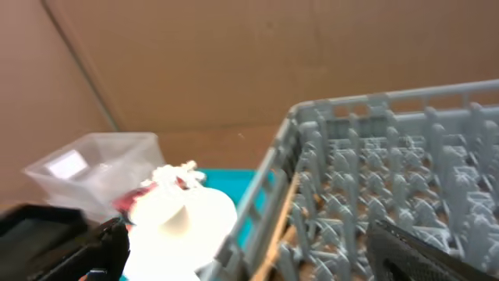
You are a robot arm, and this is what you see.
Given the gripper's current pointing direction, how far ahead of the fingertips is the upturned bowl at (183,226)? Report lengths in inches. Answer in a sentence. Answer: Looking down the gripper's axis, the fingertips are behind the upturned bowl at (183,226) by 7.9 in.
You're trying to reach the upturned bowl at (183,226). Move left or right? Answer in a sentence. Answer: For alignment with the upturned bowl at (183,226), the direction of travel is left.
